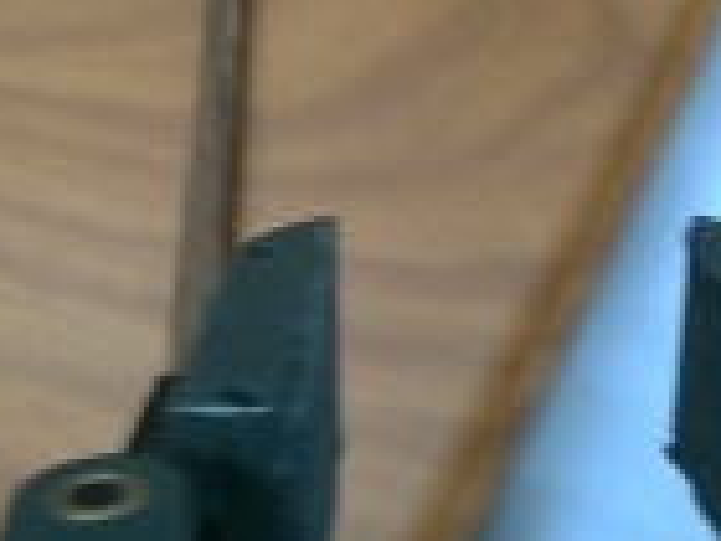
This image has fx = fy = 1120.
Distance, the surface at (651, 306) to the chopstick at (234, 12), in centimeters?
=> Around 8.3 centimeters.
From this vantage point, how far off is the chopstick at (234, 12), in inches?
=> Its depth is about 7.2 inches.
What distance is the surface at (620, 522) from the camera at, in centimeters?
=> 14.0 centimeters or so.
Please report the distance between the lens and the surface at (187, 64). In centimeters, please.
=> Maybe 18.0 centimeters.
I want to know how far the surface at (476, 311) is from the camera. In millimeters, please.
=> 154 millimeters from the camera.
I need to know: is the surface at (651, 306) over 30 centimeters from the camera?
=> nope
